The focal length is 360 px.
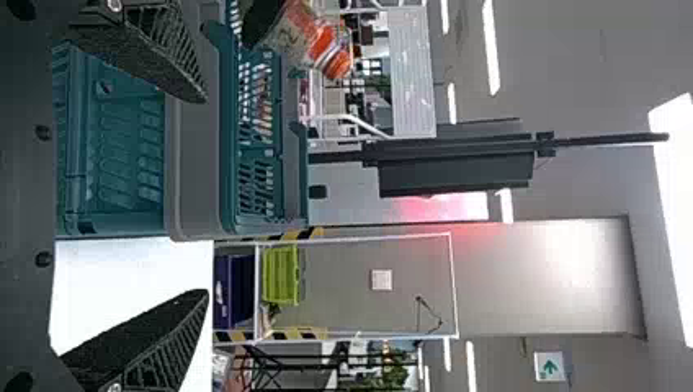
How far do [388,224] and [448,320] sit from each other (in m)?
0.703

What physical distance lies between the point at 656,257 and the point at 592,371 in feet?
3.473

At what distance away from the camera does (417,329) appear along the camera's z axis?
2.200 meters

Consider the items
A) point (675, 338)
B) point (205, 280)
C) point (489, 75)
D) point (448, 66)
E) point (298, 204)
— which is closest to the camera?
point (298, 204)

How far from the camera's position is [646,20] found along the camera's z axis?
2.051 meters

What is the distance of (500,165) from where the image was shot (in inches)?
63.17

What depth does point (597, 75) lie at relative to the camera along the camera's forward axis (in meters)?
2.477

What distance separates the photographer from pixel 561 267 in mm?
2180

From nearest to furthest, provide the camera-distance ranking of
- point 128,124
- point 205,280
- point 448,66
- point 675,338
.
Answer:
point 128,124 < point 205,280 < point 675,338 < point 448,66

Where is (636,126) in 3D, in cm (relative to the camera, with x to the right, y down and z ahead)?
(171.8, -41.0, 212.0)

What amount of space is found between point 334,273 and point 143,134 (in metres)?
2.070

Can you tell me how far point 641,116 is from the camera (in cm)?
208.2

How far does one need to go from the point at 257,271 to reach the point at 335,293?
566 millimetres

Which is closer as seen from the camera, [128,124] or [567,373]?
[128,124]

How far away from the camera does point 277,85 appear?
1.956 feet

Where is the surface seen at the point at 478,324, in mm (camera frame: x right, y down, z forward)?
(778, 800, 2177)

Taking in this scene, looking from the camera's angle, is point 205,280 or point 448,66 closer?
point 205,280

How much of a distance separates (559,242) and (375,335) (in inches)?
50.55

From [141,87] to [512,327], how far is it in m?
2.366

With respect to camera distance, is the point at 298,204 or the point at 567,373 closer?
the point at 298,204

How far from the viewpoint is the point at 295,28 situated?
386mm

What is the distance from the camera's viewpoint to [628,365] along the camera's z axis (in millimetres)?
2183

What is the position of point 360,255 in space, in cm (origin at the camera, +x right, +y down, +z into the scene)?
(5.5, 39.6, 230.3)
